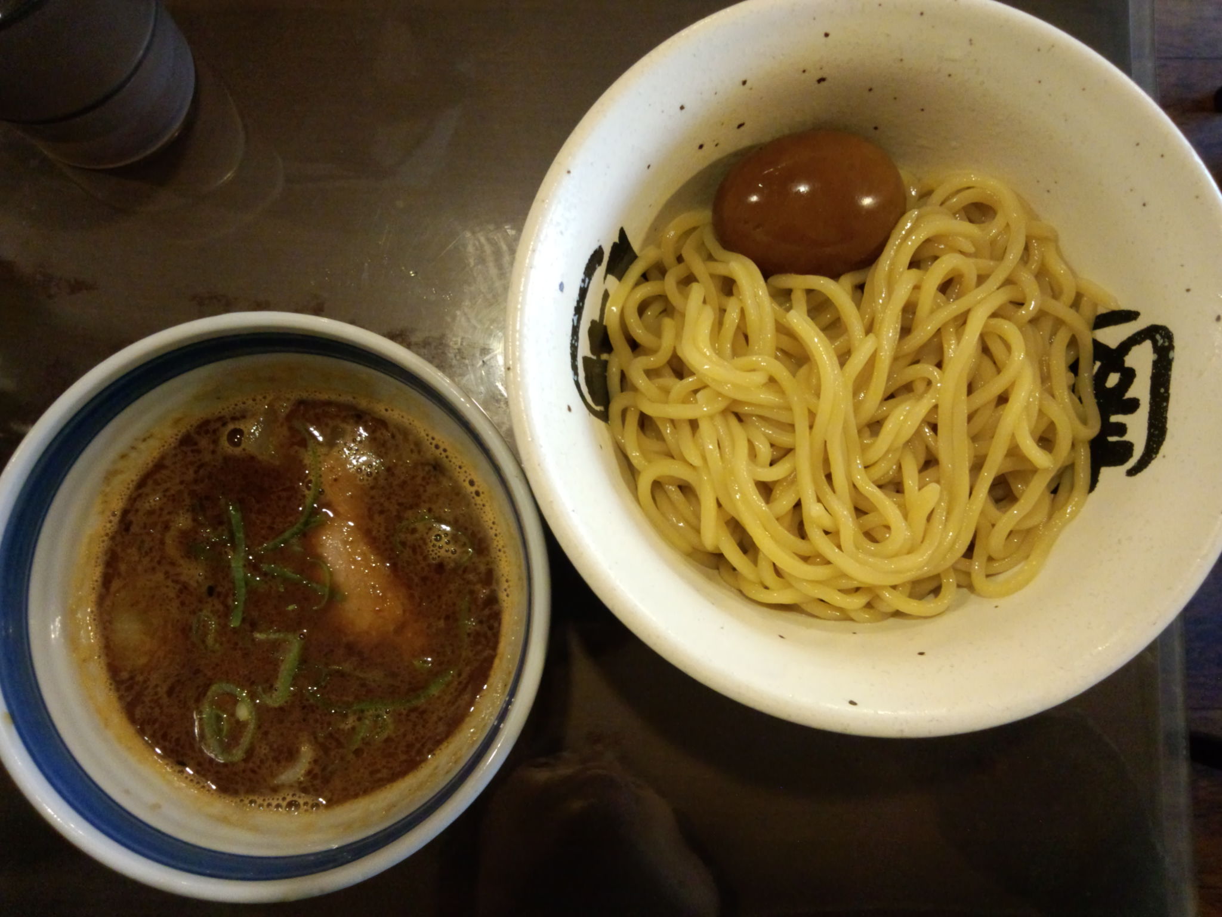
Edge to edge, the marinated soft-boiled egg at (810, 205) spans 4 cm.
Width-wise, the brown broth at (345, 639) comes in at 12 cm.
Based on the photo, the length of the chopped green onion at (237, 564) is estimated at 3 cm.
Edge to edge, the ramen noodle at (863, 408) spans 13 cm.
